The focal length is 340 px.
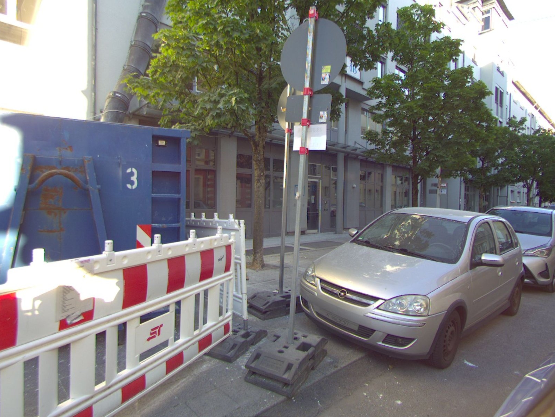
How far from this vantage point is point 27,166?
2.75 meters

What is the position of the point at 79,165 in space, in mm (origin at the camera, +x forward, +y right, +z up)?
(3120, -1845, 386)

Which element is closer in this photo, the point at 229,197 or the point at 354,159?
the point at 229,197

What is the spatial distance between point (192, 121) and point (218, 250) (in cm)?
413

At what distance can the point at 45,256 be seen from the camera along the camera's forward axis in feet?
9.86

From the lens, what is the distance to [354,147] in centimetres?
1496

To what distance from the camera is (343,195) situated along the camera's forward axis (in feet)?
55.0

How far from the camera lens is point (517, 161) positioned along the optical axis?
2589cm

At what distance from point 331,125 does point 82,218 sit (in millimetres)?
2424

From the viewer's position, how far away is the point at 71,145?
3089 mm

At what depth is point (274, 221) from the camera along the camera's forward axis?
43.3ft

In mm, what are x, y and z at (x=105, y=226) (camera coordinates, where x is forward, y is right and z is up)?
(3101, -1583, -155)

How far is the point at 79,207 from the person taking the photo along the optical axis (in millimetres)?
3122

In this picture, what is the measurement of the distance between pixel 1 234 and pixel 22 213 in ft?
0.95

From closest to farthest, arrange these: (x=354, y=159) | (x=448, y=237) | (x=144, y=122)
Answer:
(x=448, y=237)
(x=144, y=122)
(x=354, y=159)

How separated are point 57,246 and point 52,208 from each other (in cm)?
34

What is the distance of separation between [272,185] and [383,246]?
409 inches

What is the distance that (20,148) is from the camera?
2.87 meters

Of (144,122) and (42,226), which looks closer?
(42,226)

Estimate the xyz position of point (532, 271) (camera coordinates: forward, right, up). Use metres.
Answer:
(6.37, 4.52, -1.07)

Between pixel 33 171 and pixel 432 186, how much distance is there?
2682 cm

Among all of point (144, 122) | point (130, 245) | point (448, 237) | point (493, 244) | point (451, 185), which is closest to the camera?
point (130, 245)

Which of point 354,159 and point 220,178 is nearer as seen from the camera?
point 220,178
